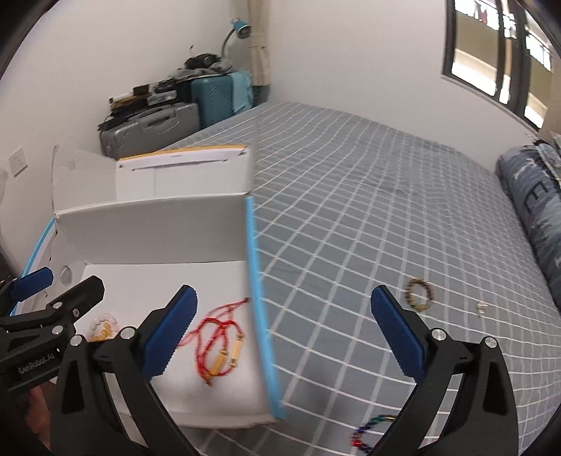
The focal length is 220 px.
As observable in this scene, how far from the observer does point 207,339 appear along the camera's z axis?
0.226 metres

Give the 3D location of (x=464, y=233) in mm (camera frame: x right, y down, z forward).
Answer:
(489, 14, 448)

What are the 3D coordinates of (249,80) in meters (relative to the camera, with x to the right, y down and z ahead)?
(-0.206, -0.828, 0.990)

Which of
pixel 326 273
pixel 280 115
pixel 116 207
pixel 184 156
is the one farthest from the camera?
pixel 280 115

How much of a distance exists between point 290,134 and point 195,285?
2.377 feet

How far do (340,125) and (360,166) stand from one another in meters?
0.368

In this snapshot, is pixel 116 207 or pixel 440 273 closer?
pixel 116 207

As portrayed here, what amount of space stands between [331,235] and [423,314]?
0.216 metres

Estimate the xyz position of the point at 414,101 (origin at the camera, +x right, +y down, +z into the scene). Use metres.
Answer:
(0.646, -0.645, 0.814)

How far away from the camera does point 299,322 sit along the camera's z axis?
257mm

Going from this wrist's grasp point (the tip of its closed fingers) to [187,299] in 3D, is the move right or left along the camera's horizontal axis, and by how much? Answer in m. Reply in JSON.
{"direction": "left", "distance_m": 0.052}

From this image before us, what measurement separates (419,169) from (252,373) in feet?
2.801

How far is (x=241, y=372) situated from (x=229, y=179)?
383mm

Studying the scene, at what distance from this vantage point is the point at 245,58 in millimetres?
967

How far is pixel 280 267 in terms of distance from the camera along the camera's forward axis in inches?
12.63

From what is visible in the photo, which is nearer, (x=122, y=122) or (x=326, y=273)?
(x=326, y=273)

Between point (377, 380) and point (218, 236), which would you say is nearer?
point (377, 380)

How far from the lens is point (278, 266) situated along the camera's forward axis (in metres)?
0.323

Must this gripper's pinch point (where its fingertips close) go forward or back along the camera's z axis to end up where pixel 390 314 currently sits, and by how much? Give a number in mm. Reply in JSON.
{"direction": "back", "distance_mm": 44}

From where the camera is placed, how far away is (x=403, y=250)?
0.376 metres

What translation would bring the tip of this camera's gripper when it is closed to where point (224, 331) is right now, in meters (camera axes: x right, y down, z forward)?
(-0.077, 0.089, 0.107)

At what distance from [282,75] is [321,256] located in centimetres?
117.9

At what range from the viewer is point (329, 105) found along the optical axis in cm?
105.3

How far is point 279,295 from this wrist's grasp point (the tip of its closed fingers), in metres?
0.165

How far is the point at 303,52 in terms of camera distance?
2.961 ft

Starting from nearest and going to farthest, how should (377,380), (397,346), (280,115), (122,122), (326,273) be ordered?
(397,346)
(377,380)
(326,273)
(122,122)
(280,115)

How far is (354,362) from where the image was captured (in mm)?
216
